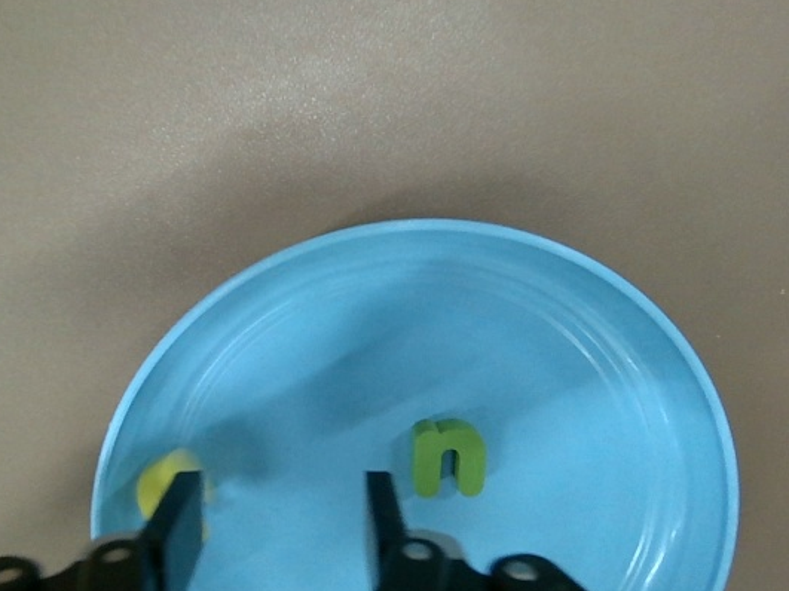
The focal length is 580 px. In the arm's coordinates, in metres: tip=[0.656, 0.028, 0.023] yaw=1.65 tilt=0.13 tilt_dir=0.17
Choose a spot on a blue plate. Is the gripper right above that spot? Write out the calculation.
Blue plate: at (299, 377)
Going straight down, the gripper lands at: (285, 459)
Error right in the picture ≈ 0.005 m
Error up in the picture ≈ 0.028 m
Picture right, in the arm's axes = (cos(yaw), sin(yaw)) = (cos(1.65), sin(1.65)) = (-0.079, 0.997)
Picture up, in the arm's axes = (-sin(yaw), cos(yaw)) = (-0.997, -0.079)
Move = error right × picture right + error up × picture up = 0.005 × (-0.079, 0.997) + 0.028 × (-0.997, -0.079) = (-0.028, 0.003) m
Target = tip + move = (0.656, 0.028) + (-0.028, 0.003) = (0.628, 0.031) m
Length of the move = √((-0.028)² + 0.003²) = 0.028 m
Lined up (within 0.02 m)? 0.028 ≥ 0.02, so no
